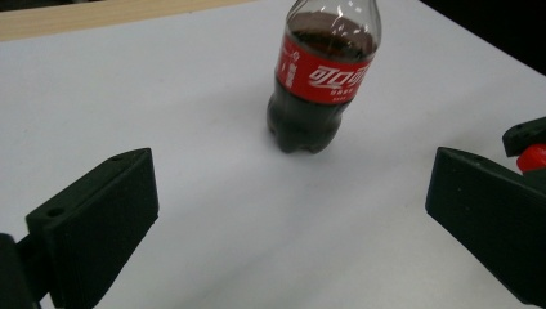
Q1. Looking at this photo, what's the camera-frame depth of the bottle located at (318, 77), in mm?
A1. I'd estimate 171 mm.

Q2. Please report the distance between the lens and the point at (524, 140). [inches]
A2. It's 7 in away.

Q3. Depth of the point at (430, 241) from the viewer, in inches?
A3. It's 8 in away.

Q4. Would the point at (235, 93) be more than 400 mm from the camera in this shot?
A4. No.

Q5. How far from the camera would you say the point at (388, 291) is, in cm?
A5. About 18 cm.

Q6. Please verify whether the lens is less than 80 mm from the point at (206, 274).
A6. No.

